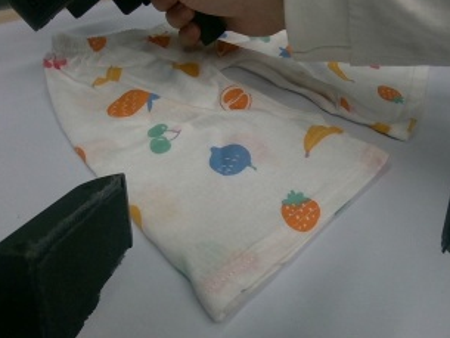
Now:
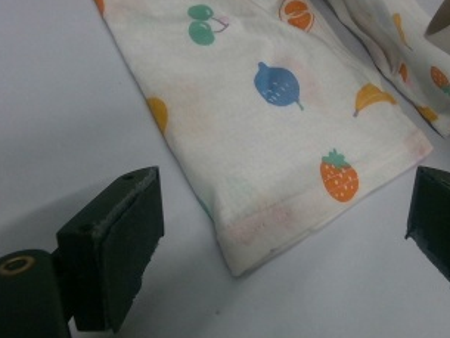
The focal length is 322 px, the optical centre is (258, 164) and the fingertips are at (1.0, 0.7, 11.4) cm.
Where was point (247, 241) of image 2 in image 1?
[218, 289]
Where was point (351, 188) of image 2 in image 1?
[313, 217]
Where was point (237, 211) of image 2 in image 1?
[207, 268]
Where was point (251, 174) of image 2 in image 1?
[218, 236]
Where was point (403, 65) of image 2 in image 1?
[342, 98]
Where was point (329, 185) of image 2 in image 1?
[291, 221]
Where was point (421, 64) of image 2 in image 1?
[364, 89]
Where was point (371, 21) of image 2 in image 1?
[304, 76]
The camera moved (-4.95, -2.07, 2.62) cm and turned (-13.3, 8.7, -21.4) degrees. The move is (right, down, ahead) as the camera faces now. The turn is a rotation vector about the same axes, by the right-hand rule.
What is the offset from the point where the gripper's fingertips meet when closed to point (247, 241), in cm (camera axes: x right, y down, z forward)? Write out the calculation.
Same point in image 1: (218, 289)
Lens distortion: small
Corrected for the turn = (218, 289) rotated by (13.3, -8.7, 21.4) degrees = (142, 182)
Parallax in x = 142 − 247 = -105 px
Pixels from centre = 142 − 258 = -116 px
Depth = (focal length × move right − pixels from centre × move ahead) ÷ parallax = (322 × (-4.95) − (-116) × 2.62) ÷ (-105) = (-1593.9 − (-303.92)) ÷ (-105) = -1289.98 ÷ (-105) = 12.3 cm
Right of the camera = (x − centre x) × depth ÷ focal length = (247 − 258) × 12.3 ÷ 322 = -0.4 cm
Down from the camera = (y − centre y) × depth ÷ focal length = (241 − 164) × 12.3 ÷ 322 = 2.9 cm
From the fingertips = (right, down, depth) − fingertips = (-0.4, 2.9, 12.3) − (1.0, 0.7, 11.4) = (-1.4, 2.2, 0.9) cm
Between the fingers? no
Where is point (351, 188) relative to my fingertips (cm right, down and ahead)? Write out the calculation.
Same point in image 1: (313, 217)
Lens distortion: small
Corrected for the turn = (313, 217) rotated by (13.3, -8.7, 21.4) degrees = (255, 150)
Parallax in x = 255 − 351 = -96 px
Pixels from centre = 255 − 258 = -3 px
Depth = (focal length × move right − pixels from centre × move ahead) ÷ parallax = (322 × (-4.95) − (-3) × 2.62) ÷ (-96) = (-1593.9 − (-7.86)) ÷ (-96) = -1586.04 ÷ (-96) = 16.5 cm
Right of the camera = (x − centre x) × depth ÷ focal length = (351 − 258) × 16.5 ÷ 322 = 4.8 cm
Down from the camera = (y − centre y) × depth ÷ focal length = (188 − 164) × 16.5 ÷ 322 = 1.2 cm
From the fingertips = (right, down, depth) − fingertips = (4.8, 1.2, 16.5) − (1.0, 0.7, 11.4) = (3.8, 0.5, 5.1) cm
Between the fingers? no
